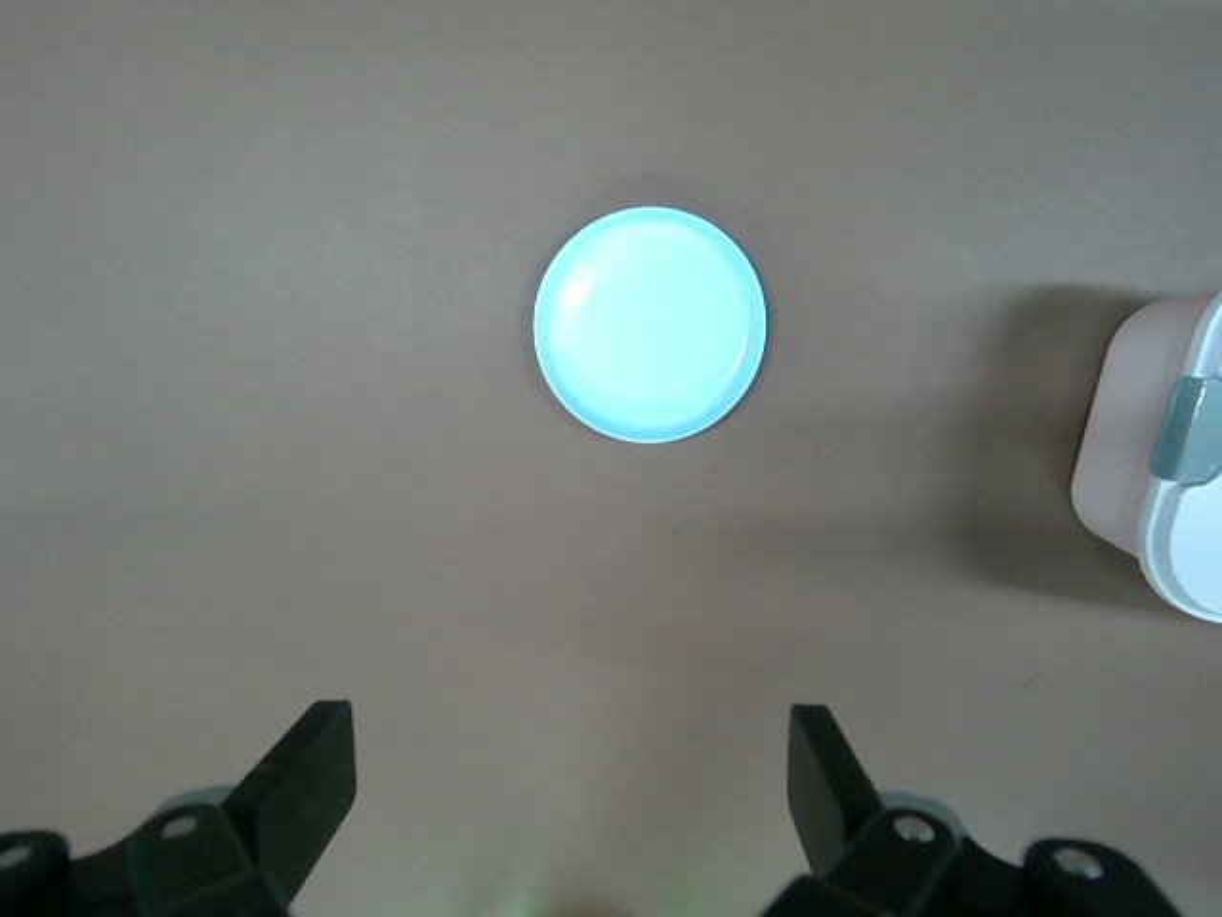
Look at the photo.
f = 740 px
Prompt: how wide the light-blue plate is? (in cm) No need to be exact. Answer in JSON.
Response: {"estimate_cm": 18}

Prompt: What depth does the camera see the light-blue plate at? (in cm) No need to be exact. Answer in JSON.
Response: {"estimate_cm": 60}

